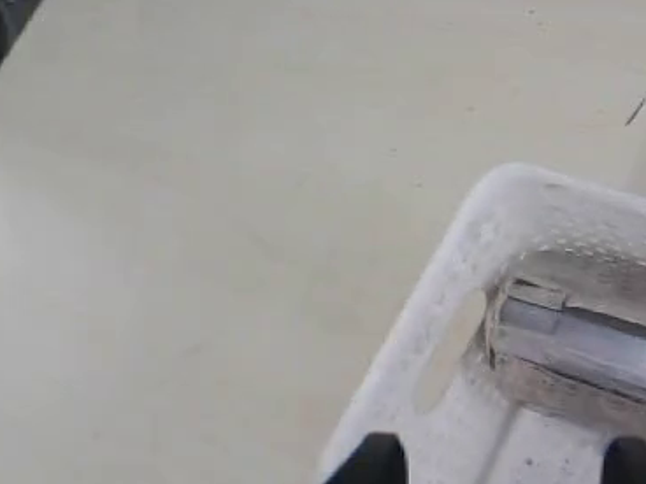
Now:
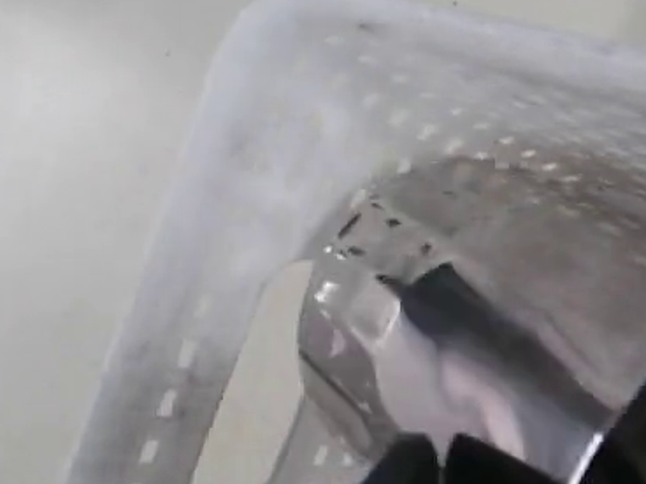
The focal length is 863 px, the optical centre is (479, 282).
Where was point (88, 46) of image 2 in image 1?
[216, 177]
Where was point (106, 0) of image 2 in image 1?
[236, 150]
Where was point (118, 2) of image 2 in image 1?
[248, 152]
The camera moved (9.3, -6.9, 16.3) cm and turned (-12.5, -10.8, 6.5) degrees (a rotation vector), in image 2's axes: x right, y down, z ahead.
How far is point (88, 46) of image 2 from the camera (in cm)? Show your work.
Same point in image 1: (216, 177)
Lens distortion: small
Without the rotation = (216, 177) rotated by (12.5, 10.8, -6.5) degrees = (357, 8)
Disparity in x = 357 − 88 = 269 px
Pixels from centre = 357 − 479 = -122 px
Depth = (focal length × move right − pixels from centre × move ahead) / disparity = (863 × 9.3 − (-122) × 16.3) / 269 = (8025.9 − (-1988.6)) / 269 = 10014.5 / 269 = 37.2 cm
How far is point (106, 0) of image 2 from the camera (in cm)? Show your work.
Same point in image 1: (236, 150)
Lens distortion: small
Without the rotation = (236, 150) rotated by (12.5, 10.8, -6.5) degrees = (372, -23)
Disparity in x = 372 − 106 = 266 px
Pixels from centre = 372 − 479 = -107 px
Depth = (focal length × move right − pixels from centre × move ahead) / disparity = (863 × 9.3 − (-107) × 16.3) / 266 = (8025.9 − (-1744.1)) / 266 = 9770 / 266 = 36.7 cm
